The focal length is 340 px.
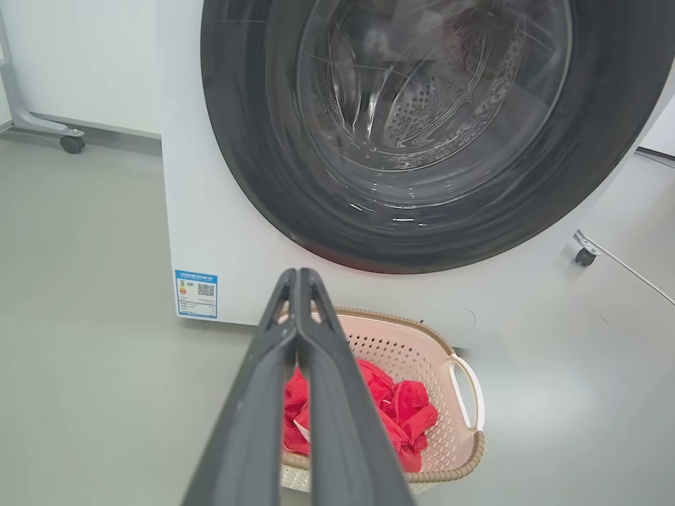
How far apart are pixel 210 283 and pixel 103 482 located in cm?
31.3

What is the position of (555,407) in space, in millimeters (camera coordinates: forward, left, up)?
(725, -447, -318)

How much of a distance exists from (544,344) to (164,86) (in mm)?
957

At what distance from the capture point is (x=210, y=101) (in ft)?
1.219

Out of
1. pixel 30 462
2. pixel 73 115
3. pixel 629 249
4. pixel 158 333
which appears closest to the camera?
pixel 30 462

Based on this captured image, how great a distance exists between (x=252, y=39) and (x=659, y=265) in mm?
1738

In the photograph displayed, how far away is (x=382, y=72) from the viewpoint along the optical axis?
42.3 cm

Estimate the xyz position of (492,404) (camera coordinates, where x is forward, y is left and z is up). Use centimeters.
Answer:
(68.3, -30.2, -29.6)

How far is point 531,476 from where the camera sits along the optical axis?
0.589 m

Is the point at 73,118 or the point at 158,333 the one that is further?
the point at 73,118

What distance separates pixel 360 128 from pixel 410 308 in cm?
31.9

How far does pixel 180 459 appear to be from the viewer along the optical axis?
0.441 m

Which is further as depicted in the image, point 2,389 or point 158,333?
point 158,333

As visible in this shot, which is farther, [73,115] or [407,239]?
[73,115]

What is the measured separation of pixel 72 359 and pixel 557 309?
117.0cm

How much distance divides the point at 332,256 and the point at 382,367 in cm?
21.7

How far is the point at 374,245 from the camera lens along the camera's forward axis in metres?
0.489

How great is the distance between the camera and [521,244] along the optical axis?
1.789 ft

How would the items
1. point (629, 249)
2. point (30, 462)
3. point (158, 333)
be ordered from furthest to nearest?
point (629, 249) > point (158, 333) > point (30, 462)

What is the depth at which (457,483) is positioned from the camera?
1.775ft

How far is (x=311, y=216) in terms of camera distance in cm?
45.8

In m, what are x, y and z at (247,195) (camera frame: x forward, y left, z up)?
(0.434, 0.115, 0.074)

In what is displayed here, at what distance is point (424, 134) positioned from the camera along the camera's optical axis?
18.66 inches
